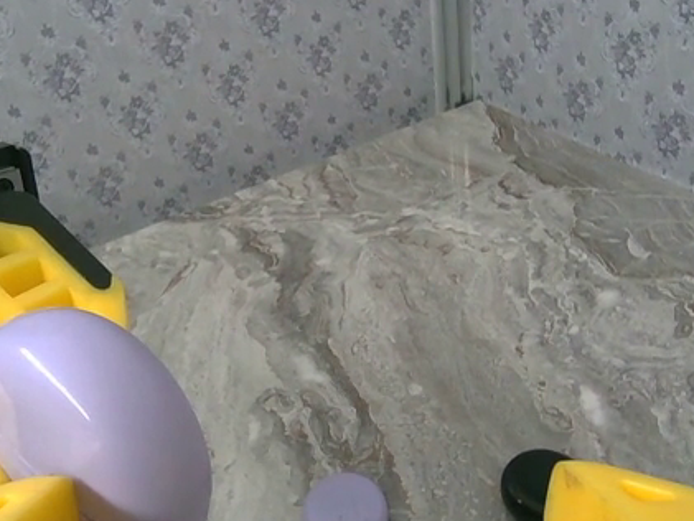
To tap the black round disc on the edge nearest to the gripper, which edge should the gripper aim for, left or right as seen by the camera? left
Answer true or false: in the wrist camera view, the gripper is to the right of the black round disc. false
